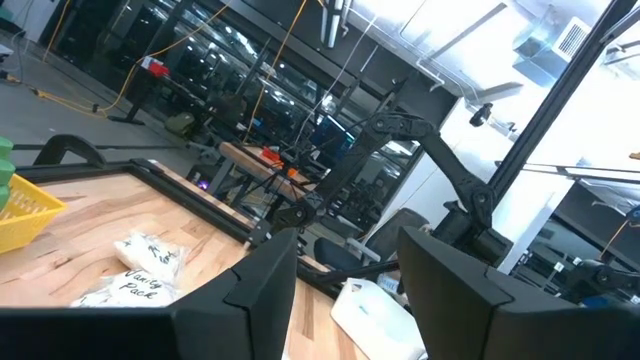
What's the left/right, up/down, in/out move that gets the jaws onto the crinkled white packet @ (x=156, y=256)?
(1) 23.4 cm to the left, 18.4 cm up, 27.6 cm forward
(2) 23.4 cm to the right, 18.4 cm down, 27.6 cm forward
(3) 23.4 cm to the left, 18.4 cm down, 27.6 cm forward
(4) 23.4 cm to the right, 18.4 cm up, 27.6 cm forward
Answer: 3
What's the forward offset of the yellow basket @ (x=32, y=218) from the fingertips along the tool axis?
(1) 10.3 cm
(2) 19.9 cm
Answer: 2
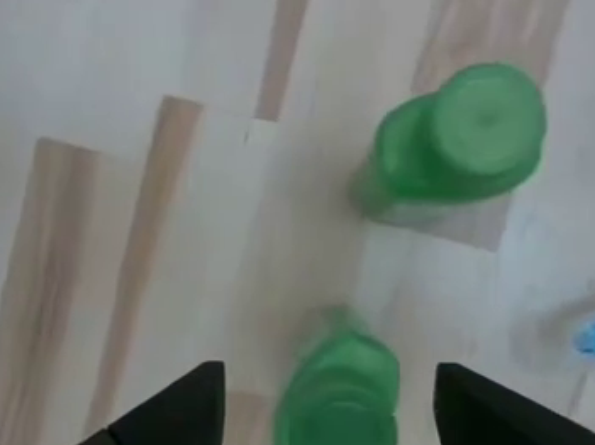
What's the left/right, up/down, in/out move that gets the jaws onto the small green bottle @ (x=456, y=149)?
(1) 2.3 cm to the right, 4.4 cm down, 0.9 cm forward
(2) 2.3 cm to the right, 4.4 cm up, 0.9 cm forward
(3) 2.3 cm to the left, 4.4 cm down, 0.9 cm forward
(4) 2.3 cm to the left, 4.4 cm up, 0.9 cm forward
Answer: 2
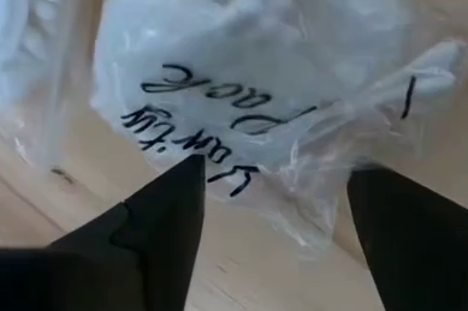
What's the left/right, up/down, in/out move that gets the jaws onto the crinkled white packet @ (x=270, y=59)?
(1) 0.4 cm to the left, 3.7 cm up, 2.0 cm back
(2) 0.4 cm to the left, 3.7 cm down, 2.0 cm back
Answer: 1
